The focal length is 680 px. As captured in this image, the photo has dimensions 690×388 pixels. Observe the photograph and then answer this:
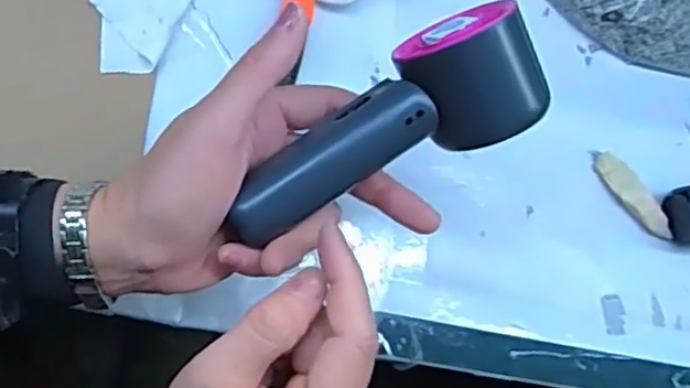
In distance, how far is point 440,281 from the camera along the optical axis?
0.436 meters

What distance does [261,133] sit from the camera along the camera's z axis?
1.067 feet

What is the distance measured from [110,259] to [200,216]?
4.5cm

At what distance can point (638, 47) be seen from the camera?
490 millimetres

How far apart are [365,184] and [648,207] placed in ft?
0.709

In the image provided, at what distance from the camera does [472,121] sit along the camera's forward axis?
32.4 centimetres

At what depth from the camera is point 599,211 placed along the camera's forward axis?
47.3 centimetres

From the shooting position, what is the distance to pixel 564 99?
48.3cm

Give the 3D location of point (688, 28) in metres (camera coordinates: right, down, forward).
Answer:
(0.214, -0.108, 0.490)

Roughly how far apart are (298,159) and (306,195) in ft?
0.056

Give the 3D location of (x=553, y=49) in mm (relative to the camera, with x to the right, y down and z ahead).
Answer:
(135, -98, 494)

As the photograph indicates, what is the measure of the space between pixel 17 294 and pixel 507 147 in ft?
1.028

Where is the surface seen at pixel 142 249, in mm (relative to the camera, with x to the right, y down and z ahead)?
(-89, 25, 288)

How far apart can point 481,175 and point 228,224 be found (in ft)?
0.662

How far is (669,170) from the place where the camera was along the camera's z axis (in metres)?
0.486

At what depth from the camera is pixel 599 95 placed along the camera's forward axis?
488mm

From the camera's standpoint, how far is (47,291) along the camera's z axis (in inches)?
11.63
